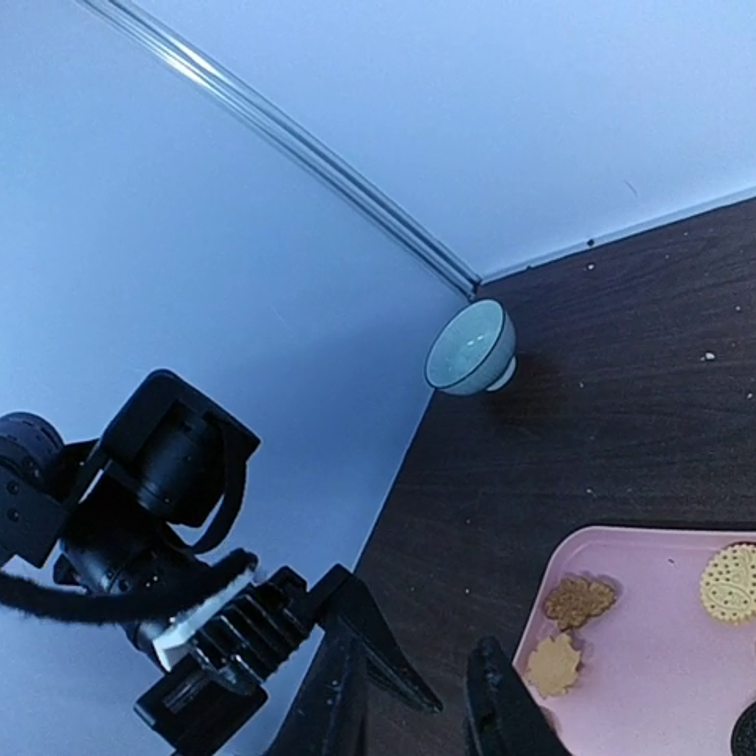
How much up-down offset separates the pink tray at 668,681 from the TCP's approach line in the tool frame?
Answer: Down: 18 centimetres.
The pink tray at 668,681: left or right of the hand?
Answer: Right.
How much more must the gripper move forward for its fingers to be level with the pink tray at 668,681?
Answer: 10 centimetres.
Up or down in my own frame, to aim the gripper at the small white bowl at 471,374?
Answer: Down.
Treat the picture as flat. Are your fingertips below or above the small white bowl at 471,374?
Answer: Below.
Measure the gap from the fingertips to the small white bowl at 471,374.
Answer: 43 centimetres.
